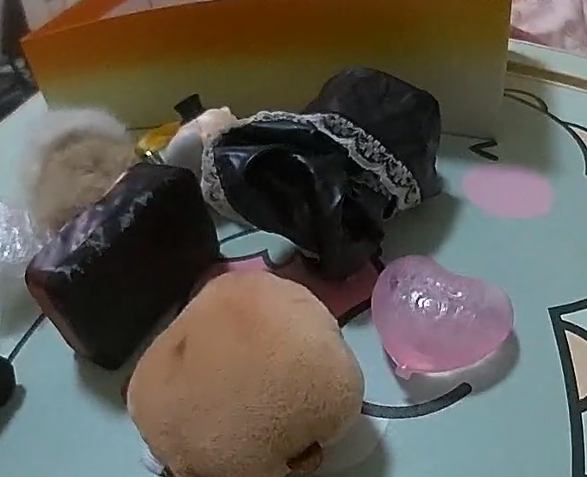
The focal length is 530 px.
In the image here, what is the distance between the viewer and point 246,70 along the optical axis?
0.781 ft

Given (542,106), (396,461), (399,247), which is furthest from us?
(542,106)

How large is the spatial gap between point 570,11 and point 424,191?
58.0 cm

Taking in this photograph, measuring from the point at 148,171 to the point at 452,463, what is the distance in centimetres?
12.0

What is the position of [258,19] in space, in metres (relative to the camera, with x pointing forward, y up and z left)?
(0.217, 0.096, 0.017)

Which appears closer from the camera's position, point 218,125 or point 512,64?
point 218,125

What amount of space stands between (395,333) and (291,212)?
0.043 metres

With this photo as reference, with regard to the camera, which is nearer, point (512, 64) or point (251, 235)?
point (251, 235)

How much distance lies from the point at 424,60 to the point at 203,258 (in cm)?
12.0

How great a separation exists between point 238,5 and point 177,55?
4.3cm

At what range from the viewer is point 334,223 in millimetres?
145

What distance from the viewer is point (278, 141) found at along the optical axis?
5.97 inches

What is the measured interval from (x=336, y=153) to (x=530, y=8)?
1.926ft

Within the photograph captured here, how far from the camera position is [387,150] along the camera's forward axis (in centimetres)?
16.0

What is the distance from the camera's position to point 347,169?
0.152 m

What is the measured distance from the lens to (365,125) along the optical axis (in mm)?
161

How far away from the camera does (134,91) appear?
26.5 centimetres

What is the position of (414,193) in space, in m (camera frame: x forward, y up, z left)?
(0.169, 0.015, -0.038)

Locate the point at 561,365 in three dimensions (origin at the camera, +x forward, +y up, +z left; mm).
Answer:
(133, -33, -75)

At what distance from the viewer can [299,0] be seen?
0.206m

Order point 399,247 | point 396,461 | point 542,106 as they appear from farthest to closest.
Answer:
1. point 542,106
2. point 399,247
3. point 396,461

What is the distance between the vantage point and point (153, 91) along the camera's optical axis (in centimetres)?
26.2

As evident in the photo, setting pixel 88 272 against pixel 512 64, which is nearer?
pixel 88 272
